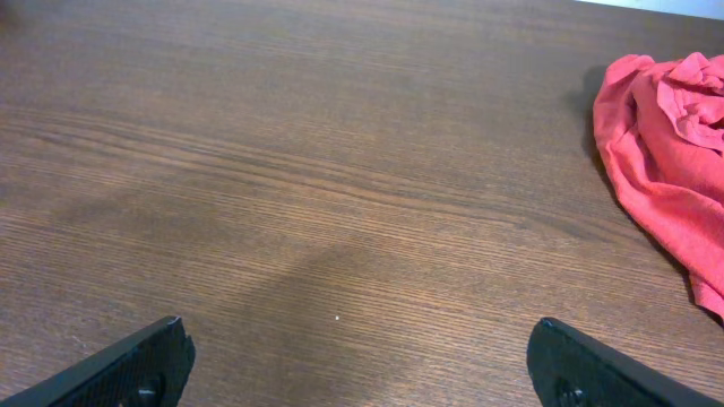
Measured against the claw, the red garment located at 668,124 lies right.
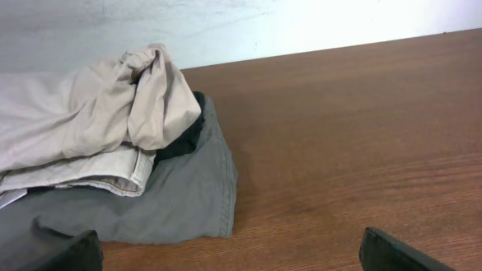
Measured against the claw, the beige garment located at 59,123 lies left.
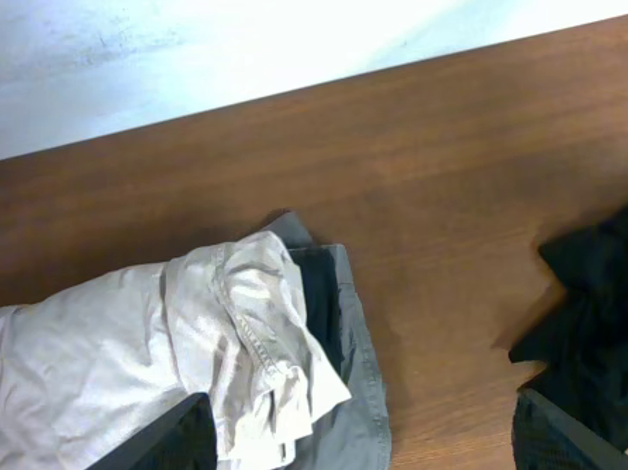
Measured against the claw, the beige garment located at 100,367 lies left.
